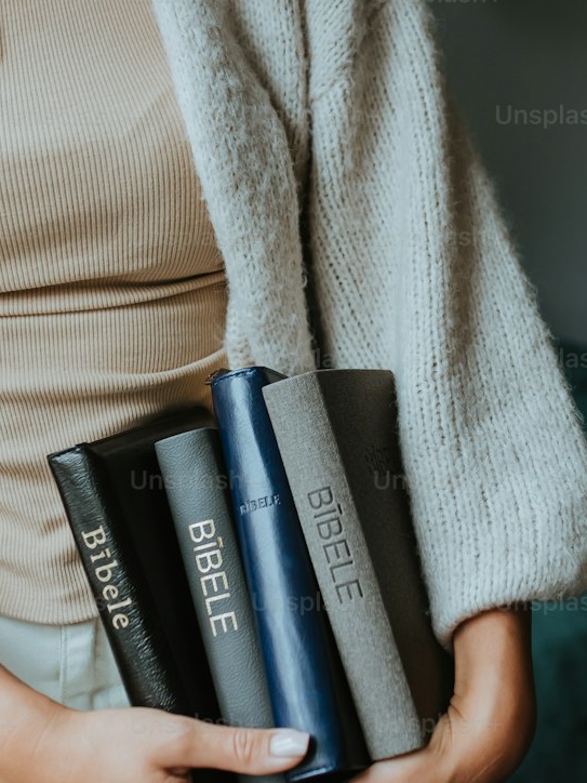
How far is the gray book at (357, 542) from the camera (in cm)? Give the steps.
Endpoints: (320, 370), (426, 741)
Real size ≈ 21.4 cm
Size in pixels = sqrt((426 - 320)^2 + (741 - 370)^2) = 386 px
Focal length ≈ 1370 px
Distance from the camera = focal length * real size / size in pixels = 1370 * 21.4 / 386 = 76.0 cm
